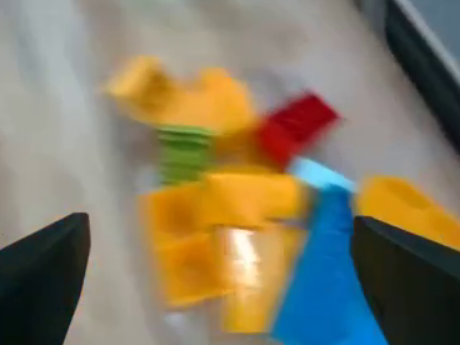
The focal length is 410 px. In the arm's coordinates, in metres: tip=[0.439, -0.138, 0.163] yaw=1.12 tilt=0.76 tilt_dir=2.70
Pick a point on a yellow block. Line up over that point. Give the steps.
Yellow block: at (390, 201)
Spot straight below the gripper: (206, 281)
Offset right in the image ~ 0.099 m
Offset up in the image ~ 0.040 m
Image right, in the arm's axes = (cos(yaw), sin(yaw)) = (cos(1.12), sin(1.12)) = (0.436, 0.900)
Image up, in the arm's axes = (-sin(yaw), cos(yaw)) = (-0.900, 0.436)
Move = offset right * image right + offset up * image up = 0.099 * (0.436, 0.900) + 0.040 * (-0.900, 0.436) = (0.007, 0.107) m
Target = tip + move = (0.439, -0.138) + (0.007, 0.107) = (0.446, -0.031) m
Length of the move = sqrt(0.007**2 + 0.107**2) = 0.107 m
Lined up before the move (within 0.02 m)? 0.107 >= 0.02, so no
